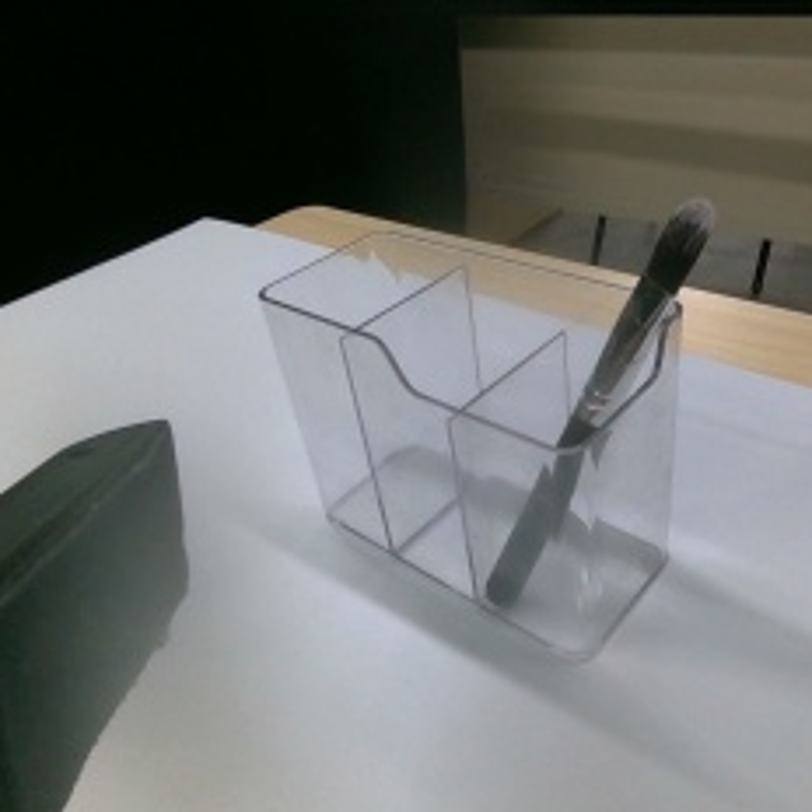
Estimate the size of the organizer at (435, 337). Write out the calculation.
True size: about 13.2 cm
Edge pixels: (293, 398), (670, 489)
Size in the image = sqrt((670 - 293)^2 + (489 - 398)^2) = 388 px
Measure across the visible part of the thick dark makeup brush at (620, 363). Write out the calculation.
True size: about 13.6 cm
Edge pixels: (500, 604), (702, 200)
Size in the image = sqrt((702 - 500)^2 + (604 - 200)^2) = 452 px
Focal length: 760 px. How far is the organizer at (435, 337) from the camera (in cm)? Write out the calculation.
Depth = focal length * true size / size in the image = 760 * 13.2 / 388 = 25.9 cm
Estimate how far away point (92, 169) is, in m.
0.883
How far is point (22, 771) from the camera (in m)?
0.060
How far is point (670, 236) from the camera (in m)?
0.207
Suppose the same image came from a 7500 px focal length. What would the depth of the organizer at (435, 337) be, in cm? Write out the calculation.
Depth = focal length * true size / size in the image = 7500 * 13.2 / 388 = 255.2 cm
